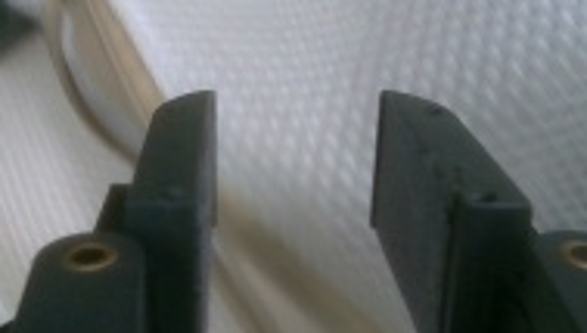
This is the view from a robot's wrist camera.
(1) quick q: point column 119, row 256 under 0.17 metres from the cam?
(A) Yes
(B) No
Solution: A
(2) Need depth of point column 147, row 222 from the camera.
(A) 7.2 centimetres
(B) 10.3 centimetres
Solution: A
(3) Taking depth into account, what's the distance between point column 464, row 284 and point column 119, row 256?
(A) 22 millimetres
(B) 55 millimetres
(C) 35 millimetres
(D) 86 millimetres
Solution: C
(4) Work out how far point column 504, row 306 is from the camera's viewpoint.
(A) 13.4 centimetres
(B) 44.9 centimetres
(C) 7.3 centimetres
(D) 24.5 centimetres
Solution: C
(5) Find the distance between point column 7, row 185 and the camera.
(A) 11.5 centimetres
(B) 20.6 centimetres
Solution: B
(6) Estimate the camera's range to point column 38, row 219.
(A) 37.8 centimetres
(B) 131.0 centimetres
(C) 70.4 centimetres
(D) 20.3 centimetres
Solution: D
